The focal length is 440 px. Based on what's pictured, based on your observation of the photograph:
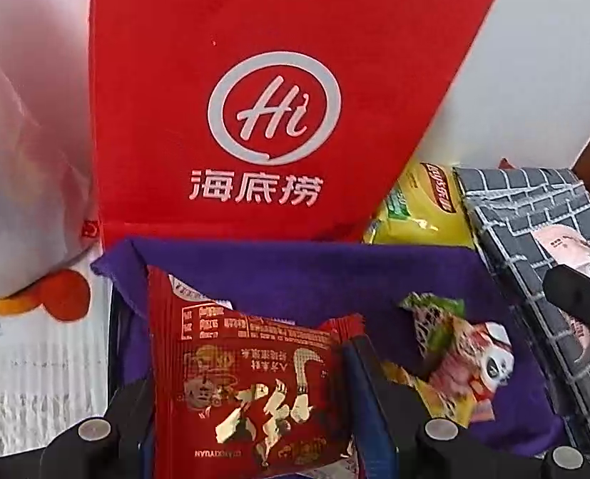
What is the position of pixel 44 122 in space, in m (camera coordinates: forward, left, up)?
(0.322, 0.213, 0.101)

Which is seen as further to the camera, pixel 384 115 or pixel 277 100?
pixel 384 115

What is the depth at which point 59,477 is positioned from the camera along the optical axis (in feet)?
0.192

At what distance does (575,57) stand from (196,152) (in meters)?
0.491

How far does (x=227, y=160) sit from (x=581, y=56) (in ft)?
1.587

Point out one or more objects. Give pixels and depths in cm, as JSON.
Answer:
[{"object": "red paper bag", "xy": [274, 75], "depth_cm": 24.6}, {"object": "purple cloth", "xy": [295, 263], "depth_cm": 36.1}, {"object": "red snack packet", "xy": [248, 391], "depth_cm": 9.2}]

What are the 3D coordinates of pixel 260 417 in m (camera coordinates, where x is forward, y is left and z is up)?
(0.090, 0.007, -0.039)

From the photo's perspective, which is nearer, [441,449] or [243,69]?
[441,449]

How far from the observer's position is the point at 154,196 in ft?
0.972

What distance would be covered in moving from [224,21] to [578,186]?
1.627 feet

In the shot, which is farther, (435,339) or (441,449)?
(435,339)

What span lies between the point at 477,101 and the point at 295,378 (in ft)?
1.518

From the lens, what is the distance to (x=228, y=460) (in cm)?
8.5

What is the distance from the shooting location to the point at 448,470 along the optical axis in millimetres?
67

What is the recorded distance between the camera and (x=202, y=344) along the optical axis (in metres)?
0.096

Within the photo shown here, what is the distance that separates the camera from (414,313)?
35.2 centimetres

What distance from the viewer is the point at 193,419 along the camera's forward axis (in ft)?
0.285

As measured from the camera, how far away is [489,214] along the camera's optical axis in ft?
1.350
